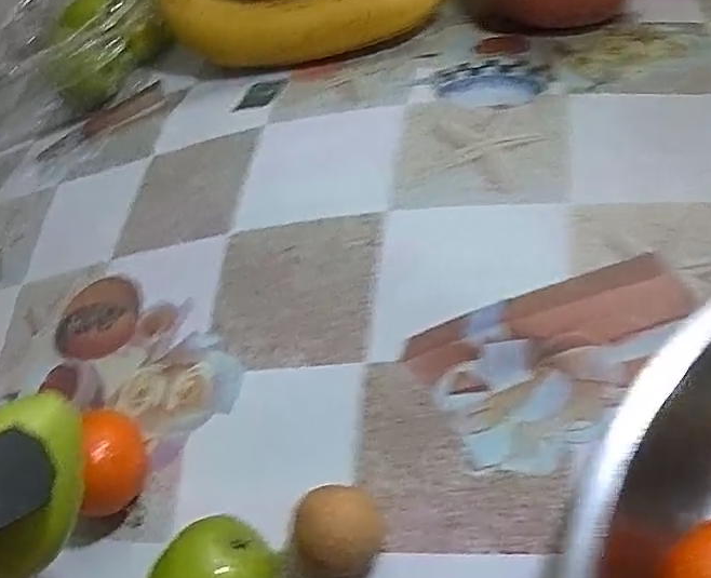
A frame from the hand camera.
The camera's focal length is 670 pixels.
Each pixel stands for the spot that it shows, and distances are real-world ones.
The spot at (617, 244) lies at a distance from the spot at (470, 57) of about thirteen centimetres.
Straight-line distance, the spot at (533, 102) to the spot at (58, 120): thirty-one centimetres.
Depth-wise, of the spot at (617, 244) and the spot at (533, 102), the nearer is the spot at (617, 244).
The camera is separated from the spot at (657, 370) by fifteen centimetres.
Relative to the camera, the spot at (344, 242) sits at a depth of twenty-five centimetres.
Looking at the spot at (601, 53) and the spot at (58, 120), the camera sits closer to the spot at (601, 53).
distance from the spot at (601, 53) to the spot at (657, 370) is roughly eighteen centimetres
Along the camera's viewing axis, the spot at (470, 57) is twenty-nine centimetres out.
